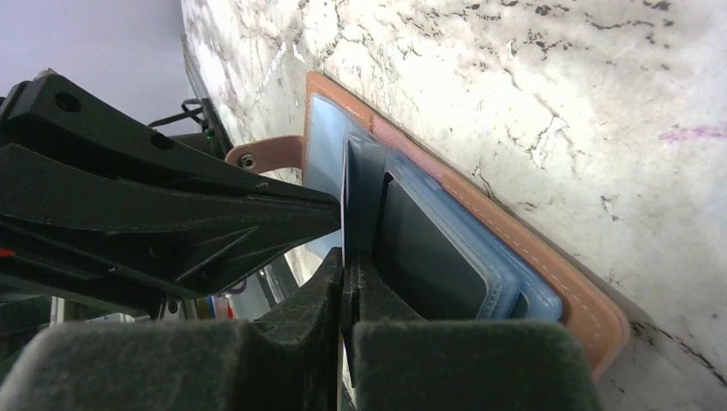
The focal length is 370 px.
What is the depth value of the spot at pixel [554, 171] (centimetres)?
8.2cm

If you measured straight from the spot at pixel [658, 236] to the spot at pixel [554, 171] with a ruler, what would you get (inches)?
0.9in

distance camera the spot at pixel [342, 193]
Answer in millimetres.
152mm

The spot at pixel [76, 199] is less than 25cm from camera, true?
yes

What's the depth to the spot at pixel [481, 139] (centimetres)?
9.8cm

